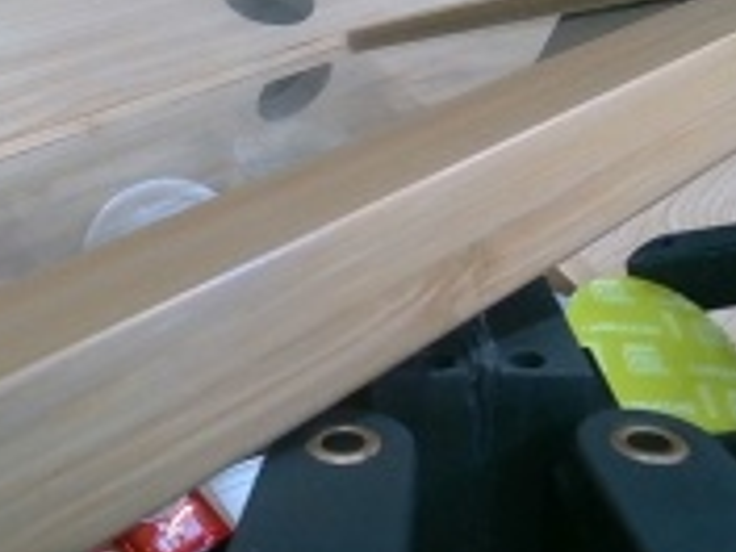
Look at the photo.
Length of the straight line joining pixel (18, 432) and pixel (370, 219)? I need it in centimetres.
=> 3.2 cm
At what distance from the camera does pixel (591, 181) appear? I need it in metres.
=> 0.092 m
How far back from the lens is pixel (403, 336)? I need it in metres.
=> 0.081 m
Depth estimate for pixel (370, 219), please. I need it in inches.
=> 3.0 in
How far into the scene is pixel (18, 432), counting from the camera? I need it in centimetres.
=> 6.3 cm
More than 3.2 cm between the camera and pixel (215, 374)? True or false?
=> true
